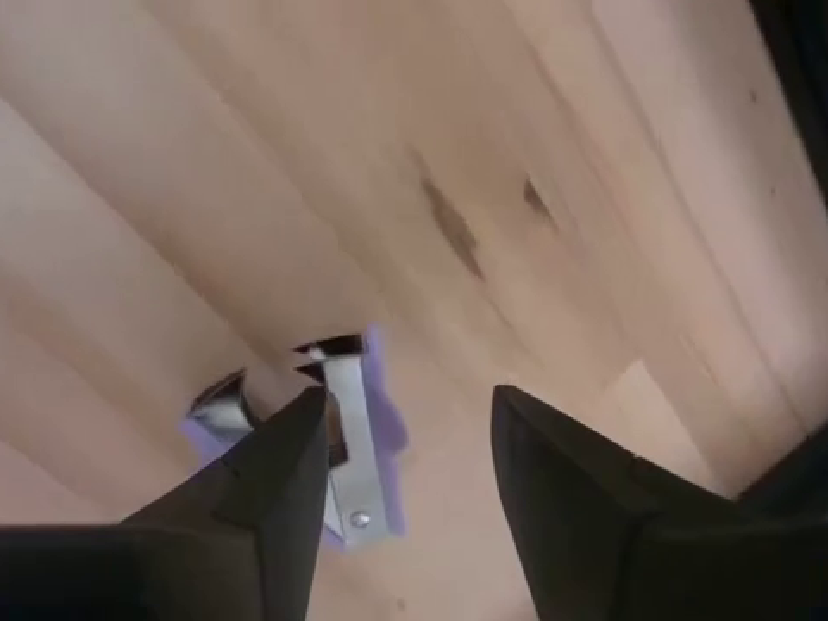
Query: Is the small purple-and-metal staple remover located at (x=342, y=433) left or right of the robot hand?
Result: Left, that's it.
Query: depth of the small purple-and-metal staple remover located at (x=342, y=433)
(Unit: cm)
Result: Around 11.5 centimeters.
